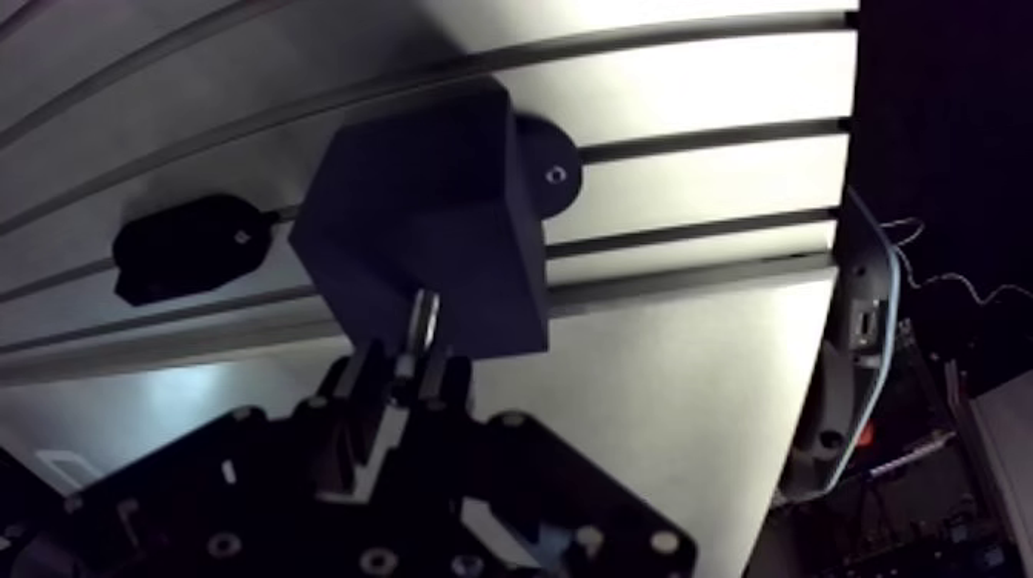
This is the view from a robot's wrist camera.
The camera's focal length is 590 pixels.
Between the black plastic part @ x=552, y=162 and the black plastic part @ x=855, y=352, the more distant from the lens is the black plastic part @ x=855, y=352.
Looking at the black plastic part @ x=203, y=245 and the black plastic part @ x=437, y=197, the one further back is the black plastic part @ x=203, y=245.
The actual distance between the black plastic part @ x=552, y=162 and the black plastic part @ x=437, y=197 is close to 7.0cm.
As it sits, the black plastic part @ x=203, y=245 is 2.6cm tall.
